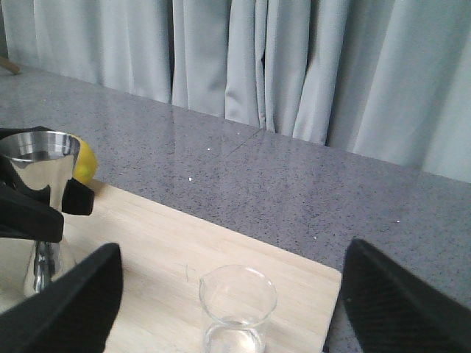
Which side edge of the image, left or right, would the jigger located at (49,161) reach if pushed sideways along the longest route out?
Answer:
Right
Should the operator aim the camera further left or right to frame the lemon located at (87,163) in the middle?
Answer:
Left
